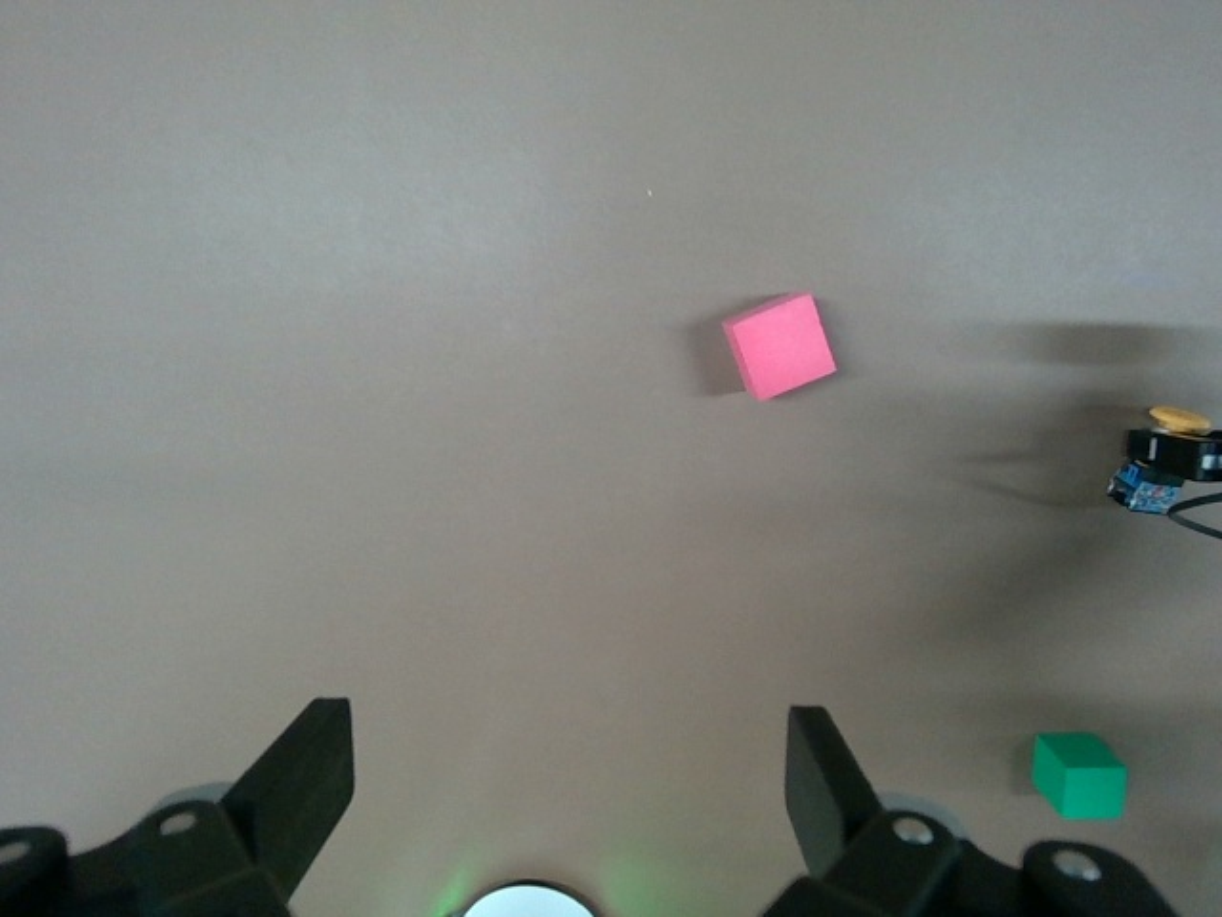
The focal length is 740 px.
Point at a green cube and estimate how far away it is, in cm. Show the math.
Pixel: (1079, 774)
Opposite edges: (1079, 734), (1079, 818)
Size in pixels = 818 − 734 = 84 px
Physical size ≈ 6.8 cm
Distance = focal length × physical size / size in pixels = 740 × 6.8 / 84 = 59.9 cm
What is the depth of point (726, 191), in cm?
55.8
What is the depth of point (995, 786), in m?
0.669
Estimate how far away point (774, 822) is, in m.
0.685
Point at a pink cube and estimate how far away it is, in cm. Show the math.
Pixel: (778, 342)
Opposite edges: (738, 361), (822, 330)
Size in pixels = √((822 − 738)² + (361 − 330)²) = 90 px
Physical size ≈ 6.3 cm
Distance = focal length × physical size / size in pixels = 740 × 6.3 / 90 = 51.8 cm
